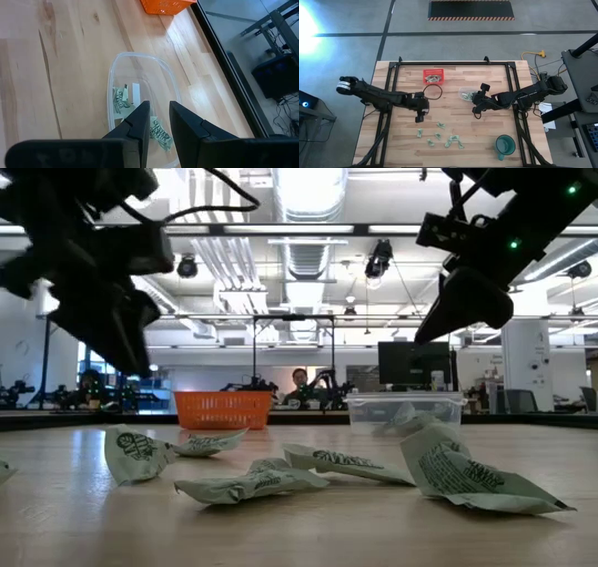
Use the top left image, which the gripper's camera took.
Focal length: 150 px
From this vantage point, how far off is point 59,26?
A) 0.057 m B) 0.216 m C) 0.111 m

B

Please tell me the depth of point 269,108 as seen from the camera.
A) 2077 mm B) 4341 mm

A

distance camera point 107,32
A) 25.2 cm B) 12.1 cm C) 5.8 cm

A

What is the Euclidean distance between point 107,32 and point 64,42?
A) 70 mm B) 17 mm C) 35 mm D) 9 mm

A

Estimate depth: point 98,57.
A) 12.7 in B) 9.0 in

B

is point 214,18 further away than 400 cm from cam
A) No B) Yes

A

